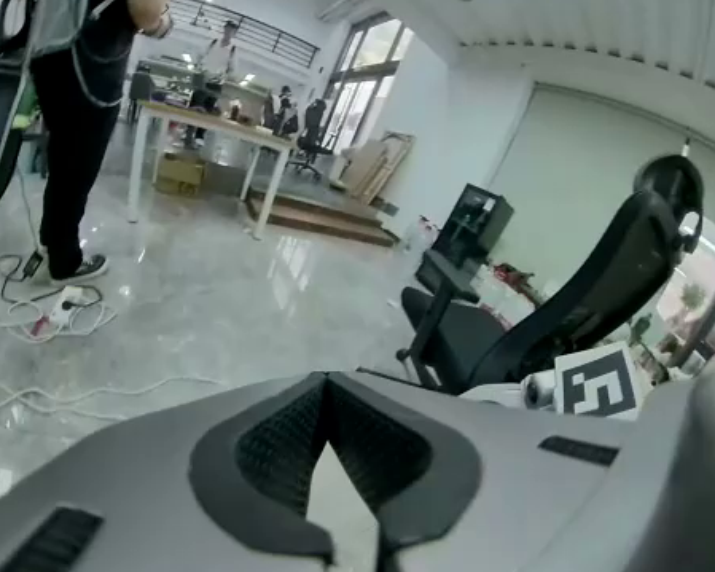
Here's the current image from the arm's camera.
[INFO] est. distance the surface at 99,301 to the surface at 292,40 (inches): 312.2
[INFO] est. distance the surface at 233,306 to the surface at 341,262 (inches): 43.6
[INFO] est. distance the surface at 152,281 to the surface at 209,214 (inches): 38.7
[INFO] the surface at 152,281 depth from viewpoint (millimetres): 877
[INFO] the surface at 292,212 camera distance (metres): 2.218
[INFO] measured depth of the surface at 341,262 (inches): 78.9
